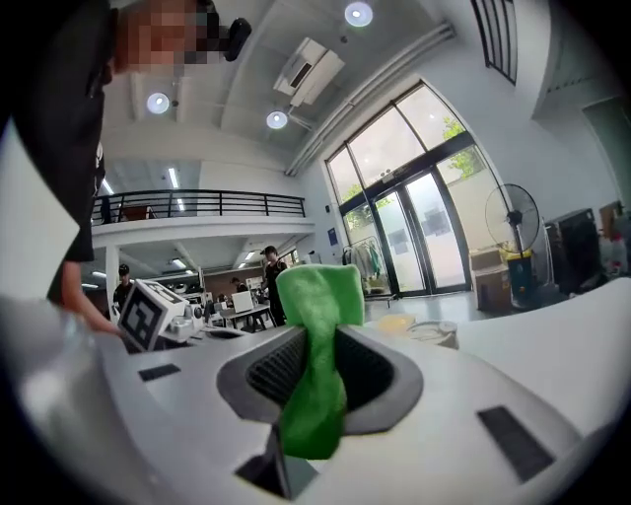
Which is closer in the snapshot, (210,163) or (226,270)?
(210,163)

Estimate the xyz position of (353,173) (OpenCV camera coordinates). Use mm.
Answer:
(862, -2128, 3764)

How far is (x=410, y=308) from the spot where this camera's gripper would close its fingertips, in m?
3.015

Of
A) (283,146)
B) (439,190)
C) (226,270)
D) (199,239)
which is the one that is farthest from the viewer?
(226,270)

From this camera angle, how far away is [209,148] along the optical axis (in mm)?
3251

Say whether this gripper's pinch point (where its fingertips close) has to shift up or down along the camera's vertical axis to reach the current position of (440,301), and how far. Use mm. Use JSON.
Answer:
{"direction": "down", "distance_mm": 864}

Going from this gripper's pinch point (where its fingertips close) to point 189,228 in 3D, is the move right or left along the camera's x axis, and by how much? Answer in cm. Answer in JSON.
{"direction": "left", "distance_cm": 283.7}

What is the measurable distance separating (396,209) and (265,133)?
15.459 ft

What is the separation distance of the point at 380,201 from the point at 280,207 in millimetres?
2863

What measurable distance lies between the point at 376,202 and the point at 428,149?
1643 millimetres

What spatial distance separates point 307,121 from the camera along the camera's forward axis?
3567 millimetres

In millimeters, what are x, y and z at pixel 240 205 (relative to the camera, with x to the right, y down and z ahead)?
(-2209, -1217, 3629)

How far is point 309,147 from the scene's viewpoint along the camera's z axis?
394.9cm

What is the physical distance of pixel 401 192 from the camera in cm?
286.6

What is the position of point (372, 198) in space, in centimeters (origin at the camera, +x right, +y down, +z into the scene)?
(120.9, -125.2, 337.8)

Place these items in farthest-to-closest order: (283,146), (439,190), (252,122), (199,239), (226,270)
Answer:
(226,270) > (283,146) > (252,122) > (199,239) > (439,190)

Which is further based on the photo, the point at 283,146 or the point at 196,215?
the point at 283,146

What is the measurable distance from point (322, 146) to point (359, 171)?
1.521 m

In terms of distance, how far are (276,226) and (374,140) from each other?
11.154 ft

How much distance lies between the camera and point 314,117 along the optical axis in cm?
369.4

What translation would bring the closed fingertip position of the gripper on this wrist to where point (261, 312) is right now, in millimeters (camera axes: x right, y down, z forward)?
(-829, 802, 1791)

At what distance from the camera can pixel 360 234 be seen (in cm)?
381.3

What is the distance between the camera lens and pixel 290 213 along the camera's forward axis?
4589 millimetres

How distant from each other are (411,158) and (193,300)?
220.71 inches

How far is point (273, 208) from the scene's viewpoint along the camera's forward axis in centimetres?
425.8

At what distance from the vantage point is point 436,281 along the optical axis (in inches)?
98.36
